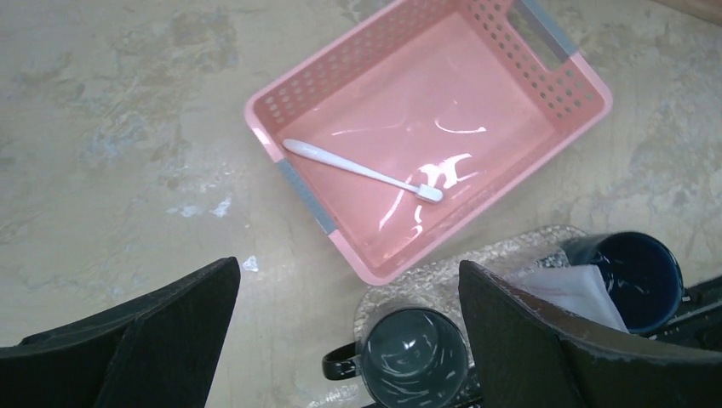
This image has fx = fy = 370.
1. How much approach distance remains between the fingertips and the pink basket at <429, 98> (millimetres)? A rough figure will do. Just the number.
298
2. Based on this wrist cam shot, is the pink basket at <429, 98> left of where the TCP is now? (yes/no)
No.
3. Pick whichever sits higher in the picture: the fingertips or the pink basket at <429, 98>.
The pink basket at <429, 98>.
